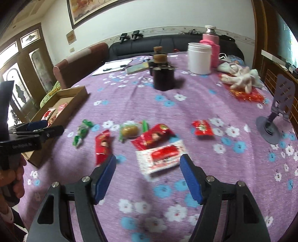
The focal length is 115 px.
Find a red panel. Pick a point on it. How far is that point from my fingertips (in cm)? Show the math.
Where the fingertips would meet: at (149, 156), depth ≈ 12.9 cm
Red panel: at (162, 157), depth ≈ 14.8 cm
Ahead = object depth − fingertip depth = 14.8 − 12.9 = 1.9 cm
Right of the fingertips ≈ 1.7 cm
Down from the fingertips ≈ 0.6 cm
Distance = √(ahead² + right² + down²) = √(1.9² + 1.7² + 0.6²) = 2.6 cm
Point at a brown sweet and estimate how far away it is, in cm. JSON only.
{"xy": [130, 130], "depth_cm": 19.3}
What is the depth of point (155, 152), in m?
0.155
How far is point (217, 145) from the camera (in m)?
0.158
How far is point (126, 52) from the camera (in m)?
1.309
